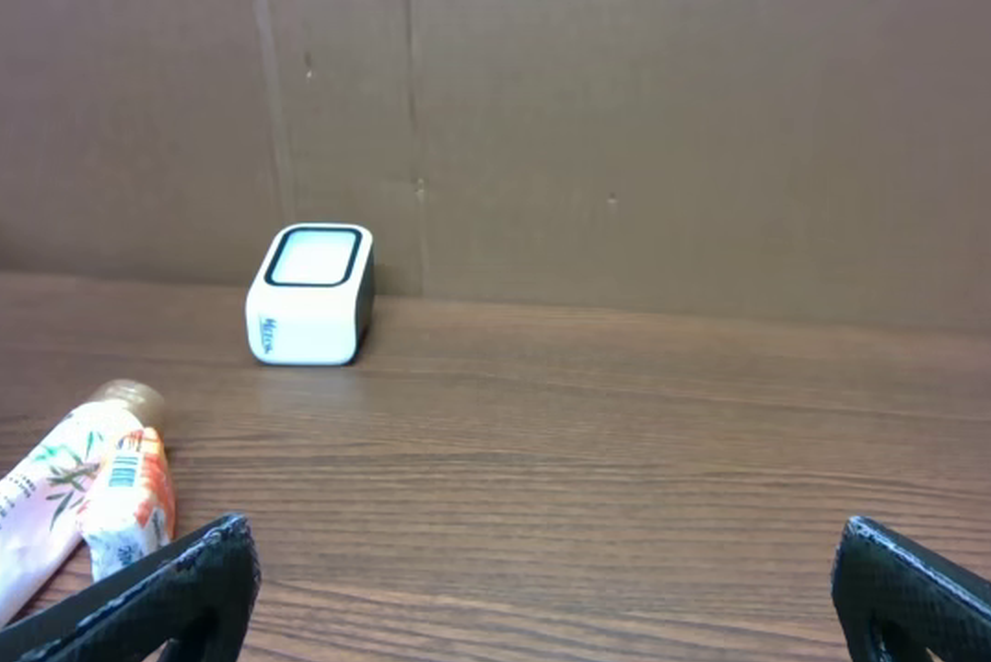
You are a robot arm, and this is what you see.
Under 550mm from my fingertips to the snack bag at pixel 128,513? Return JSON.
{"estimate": true}
